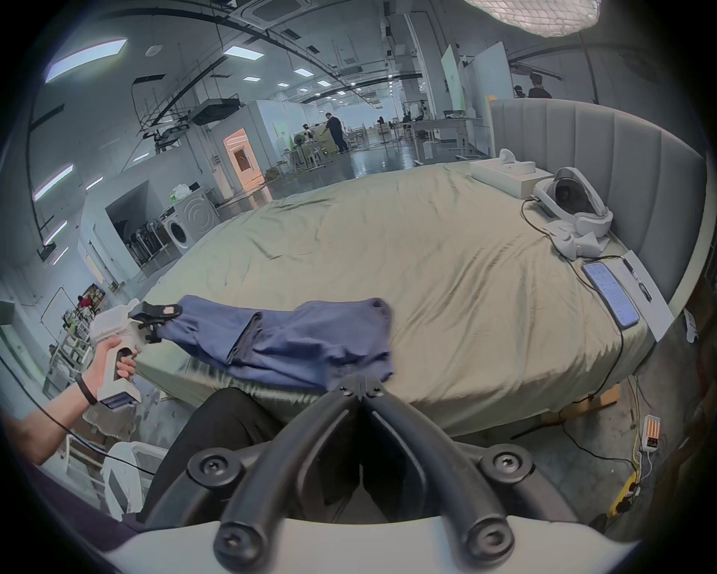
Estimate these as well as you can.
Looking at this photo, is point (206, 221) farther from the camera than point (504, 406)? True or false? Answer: True
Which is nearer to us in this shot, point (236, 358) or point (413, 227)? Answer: Point (236, 358)
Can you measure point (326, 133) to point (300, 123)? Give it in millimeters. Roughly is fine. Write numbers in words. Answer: One thousand two hundred seventy-two millimetres
